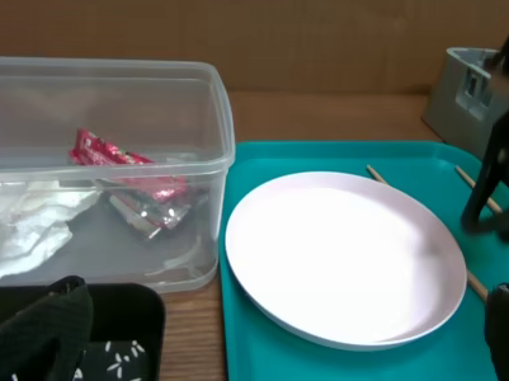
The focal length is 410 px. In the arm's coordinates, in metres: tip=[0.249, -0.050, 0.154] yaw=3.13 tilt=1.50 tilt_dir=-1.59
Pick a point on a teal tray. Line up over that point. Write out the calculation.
Teal tray: at (271, 356)
Going straight down, the gripper lands: below the picture
Offset right in the picture ≈ 0.007 m
Offset up in the picture ≈ 0.092 m
Picture right, in the arm's axes = (cos(yaw), sin(yaw)) = (cos(3.13), sin(3.13)) = (-1.000, 0.012)
Picture up, in the arm's axes = (-sin(yaw), cos(yaw)) = (-0.012, -1.000)
Move = offset right · picture right + offset up · picture up = 0.007 · (-1.000, 0.012) + 0.092 · (-0.012, -1.000) = (-0.008, -0.092) m
Target = tip + move = (0.249, -0.050) + (-0.008, -0.092) = (0.241, -0.142) m
Length of the move = √((-0.008)² + (-0.092)²) = 0.092 m
Lined up already (within 0.02 m)? 0.092 ≥ 0.02, so no
